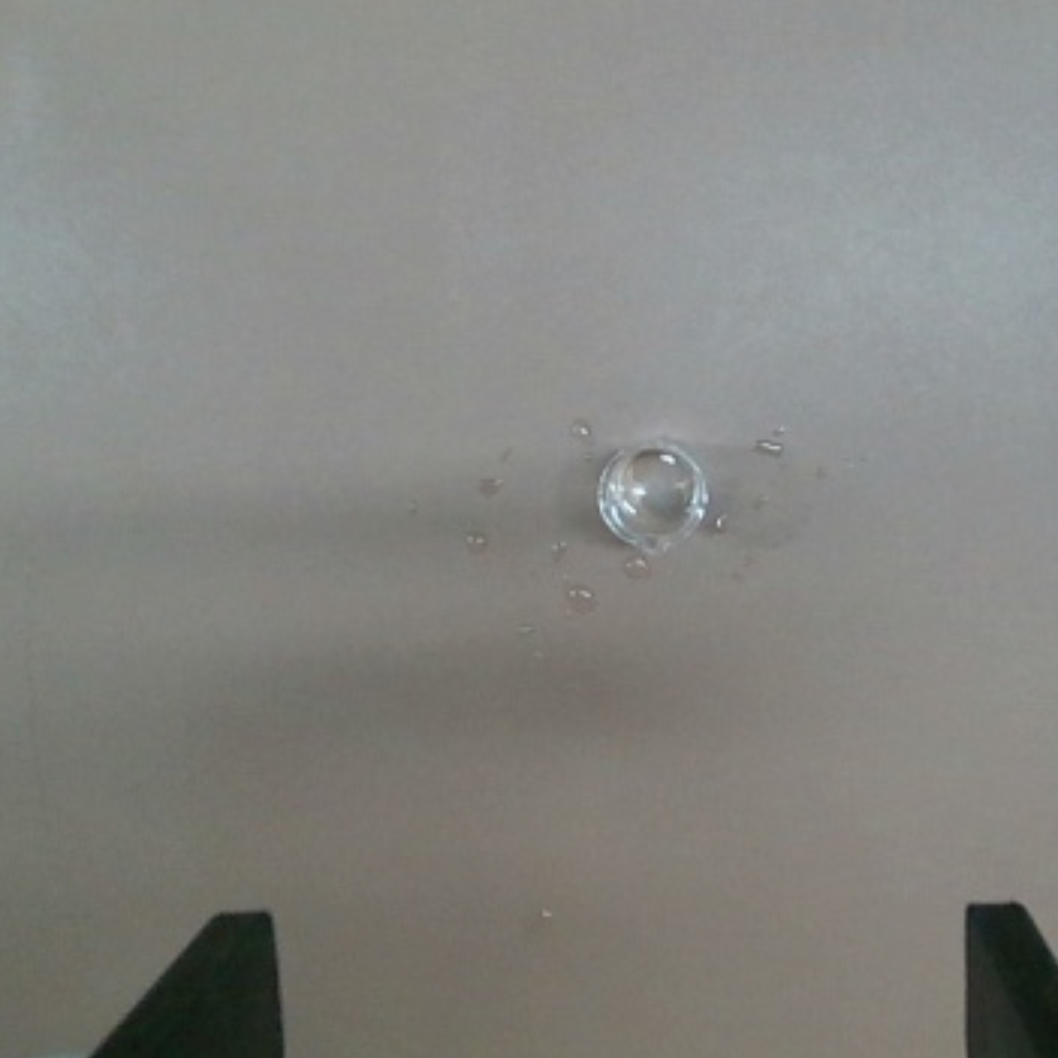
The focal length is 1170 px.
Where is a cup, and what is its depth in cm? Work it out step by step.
Location: (649, 495)
Edges: (613, 535), (692, 456)
Size in pixels = sqrt((692 - 613)**2 + (535 - 456)**2) = 112 px
True size ~ 5.8 cm
Depth = focal length * true size / size in pixels = 1170 * 5.8 / 112 = 60.6 cm
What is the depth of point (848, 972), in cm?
64.1
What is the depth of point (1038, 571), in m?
0.612
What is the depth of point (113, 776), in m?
0.635
